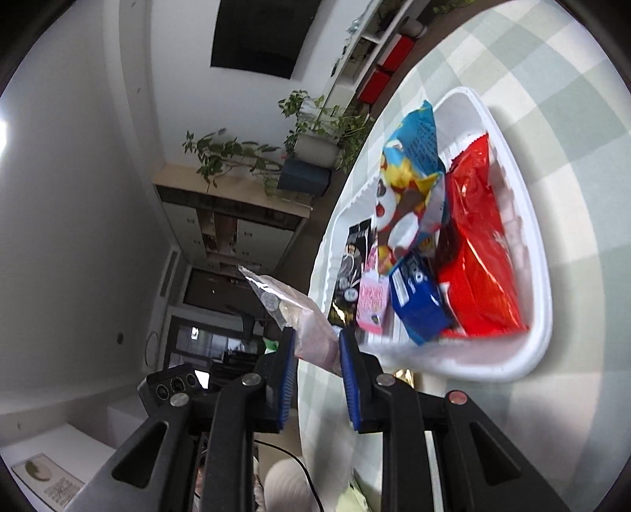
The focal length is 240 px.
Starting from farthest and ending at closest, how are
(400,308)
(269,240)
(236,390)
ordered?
1. (269,240)
2. (400,308)
3. (236,390)

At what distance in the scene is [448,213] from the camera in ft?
0.36

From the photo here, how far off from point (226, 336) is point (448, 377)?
16.847 ft

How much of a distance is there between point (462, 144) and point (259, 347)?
453.3cm

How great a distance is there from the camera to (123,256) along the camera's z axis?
285.2 cm

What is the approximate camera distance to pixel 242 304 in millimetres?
5186

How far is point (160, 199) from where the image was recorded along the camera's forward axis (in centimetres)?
312.3

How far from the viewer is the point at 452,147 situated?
16.7 cm

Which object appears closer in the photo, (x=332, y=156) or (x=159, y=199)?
(x=332, y=156)

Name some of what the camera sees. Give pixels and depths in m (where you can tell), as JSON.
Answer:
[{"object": "red bag", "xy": [477, 260], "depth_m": 0.096}, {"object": "blue pack", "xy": [414, 299], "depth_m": 0.145}, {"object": "gold packet", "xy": [402, 376]}, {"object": "clear pinkish snack packet", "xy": [300, 315]}, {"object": "tray", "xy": [540, 284]}, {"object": "cartoon bag", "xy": [410, 177], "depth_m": 0.099}]

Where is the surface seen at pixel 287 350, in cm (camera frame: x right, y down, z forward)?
(-1.2, 3.1, 9.1)

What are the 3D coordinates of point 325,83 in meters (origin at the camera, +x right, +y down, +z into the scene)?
(0.075, -1.698, 1.667)

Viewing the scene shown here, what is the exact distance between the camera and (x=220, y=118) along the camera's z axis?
207.5cm

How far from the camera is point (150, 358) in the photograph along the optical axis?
3895mm

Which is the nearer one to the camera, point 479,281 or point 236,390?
point 236,390

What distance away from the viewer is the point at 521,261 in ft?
0.32

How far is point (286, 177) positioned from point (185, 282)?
13.300ft

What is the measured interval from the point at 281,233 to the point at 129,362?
3.84m
